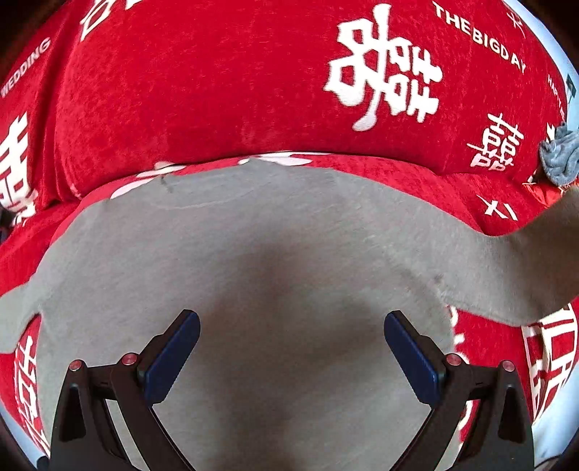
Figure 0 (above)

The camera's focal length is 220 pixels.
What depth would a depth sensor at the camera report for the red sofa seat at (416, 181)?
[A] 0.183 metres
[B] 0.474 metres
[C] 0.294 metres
C
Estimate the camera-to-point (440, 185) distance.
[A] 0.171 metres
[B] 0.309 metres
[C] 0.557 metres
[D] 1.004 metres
B
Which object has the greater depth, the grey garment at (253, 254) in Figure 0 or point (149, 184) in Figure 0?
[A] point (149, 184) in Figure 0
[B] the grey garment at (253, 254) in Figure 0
A
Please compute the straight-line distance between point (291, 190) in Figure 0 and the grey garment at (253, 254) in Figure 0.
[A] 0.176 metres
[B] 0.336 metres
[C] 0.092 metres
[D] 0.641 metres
C
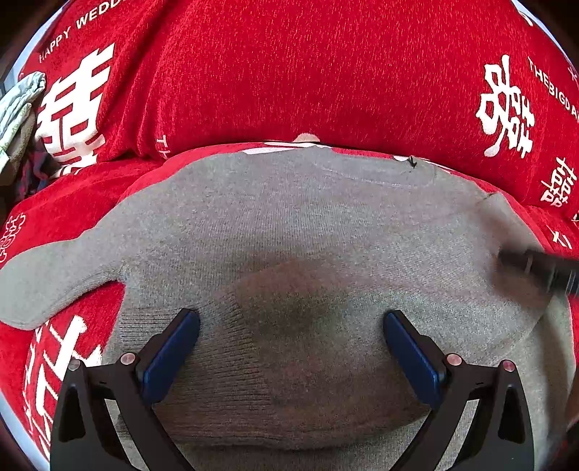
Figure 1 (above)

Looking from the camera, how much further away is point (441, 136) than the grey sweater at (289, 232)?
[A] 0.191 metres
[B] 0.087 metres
B
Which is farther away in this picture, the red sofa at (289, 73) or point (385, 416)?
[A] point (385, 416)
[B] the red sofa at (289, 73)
B
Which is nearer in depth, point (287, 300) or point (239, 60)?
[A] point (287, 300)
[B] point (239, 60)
A
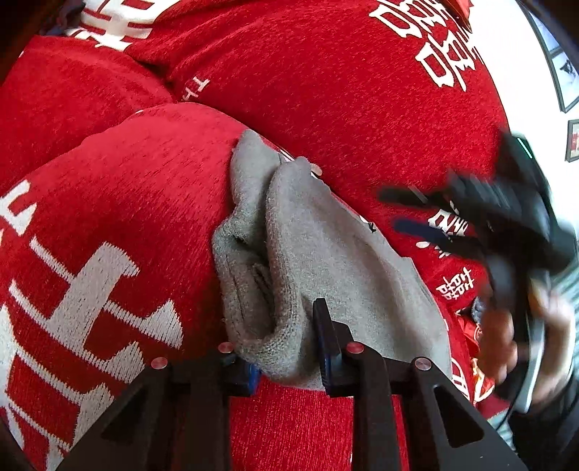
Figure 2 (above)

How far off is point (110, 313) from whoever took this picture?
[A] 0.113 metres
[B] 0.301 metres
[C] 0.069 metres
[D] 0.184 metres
C
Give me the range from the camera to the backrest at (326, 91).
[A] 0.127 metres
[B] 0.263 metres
B
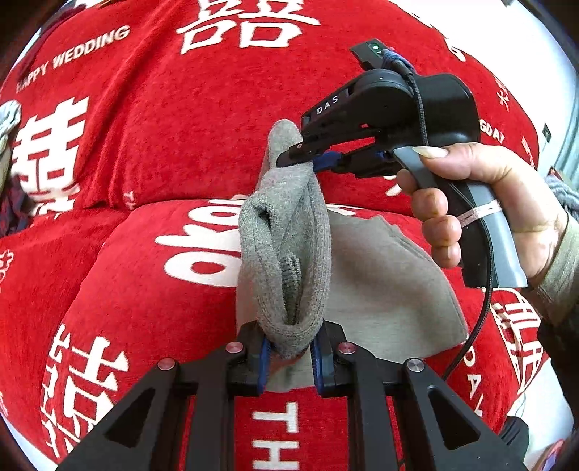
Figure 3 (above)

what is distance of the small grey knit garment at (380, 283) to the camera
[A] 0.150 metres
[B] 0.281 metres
B
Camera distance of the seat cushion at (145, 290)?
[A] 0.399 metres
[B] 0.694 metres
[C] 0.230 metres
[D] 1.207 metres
C
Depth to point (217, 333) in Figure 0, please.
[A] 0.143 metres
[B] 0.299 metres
A
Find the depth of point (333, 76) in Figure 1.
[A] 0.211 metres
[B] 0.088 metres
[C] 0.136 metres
A
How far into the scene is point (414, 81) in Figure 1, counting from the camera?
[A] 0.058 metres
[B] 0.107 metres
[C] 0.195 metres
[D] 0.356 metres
C
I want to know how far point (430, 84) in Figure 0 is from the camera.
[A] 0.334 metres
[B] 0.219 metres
B
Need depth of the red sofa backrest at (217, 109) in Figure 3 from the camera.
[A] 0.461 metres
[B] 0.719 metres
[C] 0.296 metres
C
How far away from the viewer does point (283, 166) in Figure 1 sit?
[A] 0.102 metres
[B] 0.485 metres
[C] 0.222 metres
C
